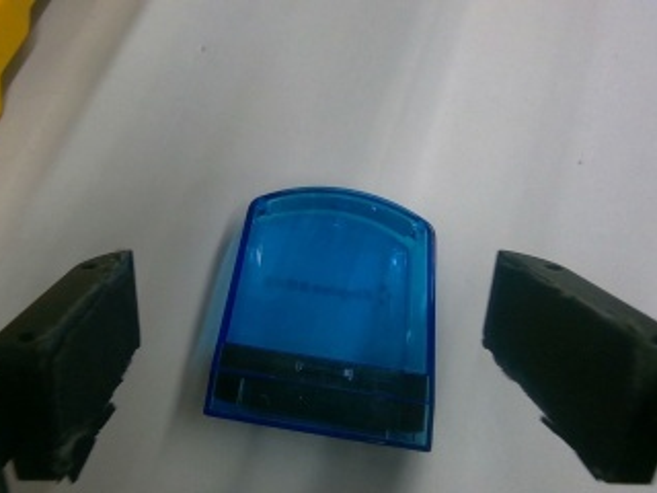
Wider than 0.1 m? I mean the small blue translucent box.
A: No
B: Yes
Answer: A
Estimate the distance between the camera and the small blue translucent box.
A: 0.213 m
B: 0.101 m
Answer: B
